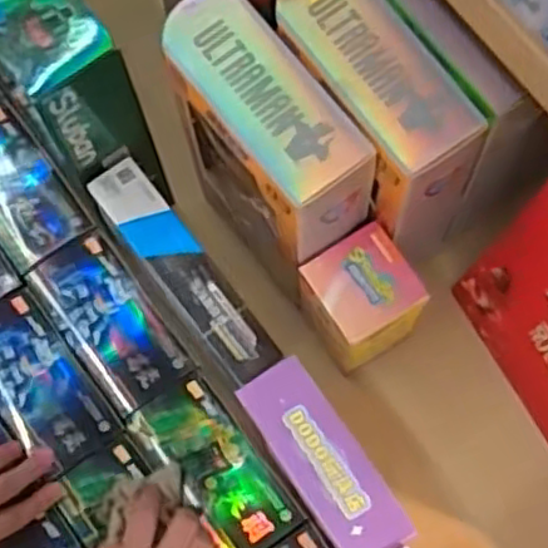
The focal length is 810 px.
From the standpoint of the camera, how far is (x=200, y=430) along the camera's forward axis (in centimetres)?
62.8

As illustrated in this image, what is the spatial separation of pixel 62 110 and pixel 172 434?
0.251 m

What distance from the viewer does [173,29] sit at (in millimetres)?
552

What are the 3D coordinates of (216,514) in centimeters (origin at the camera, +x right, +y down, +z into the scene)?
(-4.5, 18.8, 60.6)

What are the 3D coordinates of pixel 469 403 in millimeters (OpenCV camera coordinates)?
(170, 113, 687)

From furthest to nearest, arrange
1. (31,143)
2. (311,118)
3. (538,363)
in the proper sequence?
(31,143) > (538,363) > (311,118)

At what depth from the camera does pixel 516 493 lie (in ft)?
2.151

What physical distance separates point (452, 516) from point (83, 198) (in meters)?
0.409

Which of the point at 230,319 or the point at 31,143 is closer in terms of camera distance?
the point at 230,319

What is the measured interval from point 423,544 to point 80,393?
31.0cm

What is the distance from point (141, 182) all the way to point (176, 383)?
0.519 feet

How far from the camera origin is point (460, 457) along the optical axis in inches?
26.57

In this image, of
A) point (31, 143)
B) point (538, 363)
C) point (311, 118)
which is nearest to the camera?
point (311, 118)

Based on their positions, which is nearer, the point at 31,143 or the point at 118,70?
the point at 118,70

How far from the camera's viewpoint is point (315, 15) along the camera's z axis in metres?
0.558

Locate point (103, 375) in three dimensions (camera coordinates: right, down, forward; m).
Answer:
(-0.139, 0.085, 0.652)

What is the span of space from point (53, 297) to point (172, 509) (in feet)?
0.677

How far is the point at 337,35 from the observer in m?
0.553

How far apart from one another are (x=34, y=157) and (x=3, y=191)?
0.039 m

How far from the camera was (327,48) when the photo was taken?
55.1 centimetres

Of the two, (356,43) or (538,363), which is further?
(538,363)

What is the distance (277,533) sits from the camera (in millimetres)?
600

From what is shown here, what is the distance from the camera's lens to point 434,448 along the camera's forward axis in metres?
0.679
